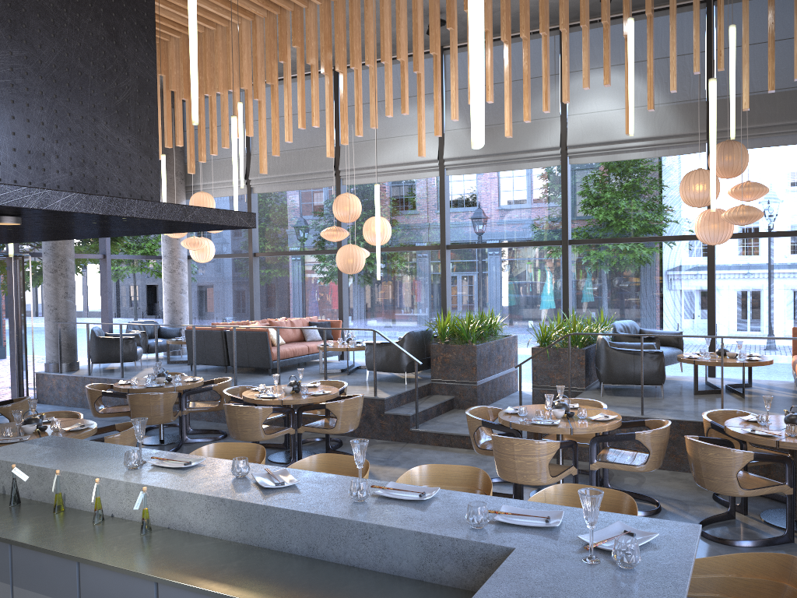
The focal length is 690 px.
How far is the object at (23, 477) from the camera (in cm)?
348.3
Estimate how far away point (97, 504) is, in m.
3.175
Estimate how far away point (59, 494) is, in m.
3.337
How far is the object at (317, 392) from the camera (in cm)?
767.3
